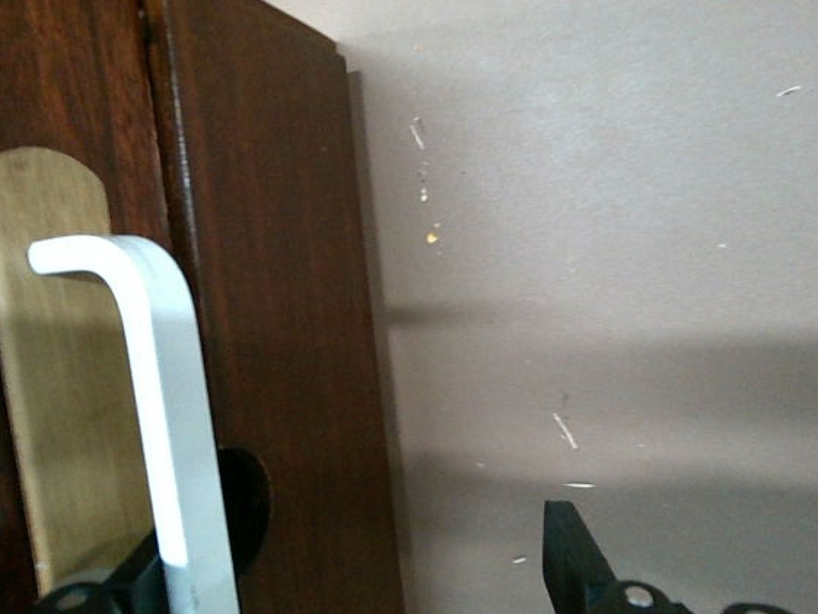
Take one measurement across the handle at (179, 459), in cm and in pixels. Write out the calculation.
Real size ≈ 9.3 cm
Opposite edges: (93, 236), (238, 612)
Size in the image = sqrt((238 - 93)^2 + (612 - 236)^2) = 403 px
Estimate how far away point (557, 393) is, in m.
0.24
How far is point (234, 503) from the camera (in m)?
0.17
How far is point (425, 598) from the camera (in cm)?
27.4
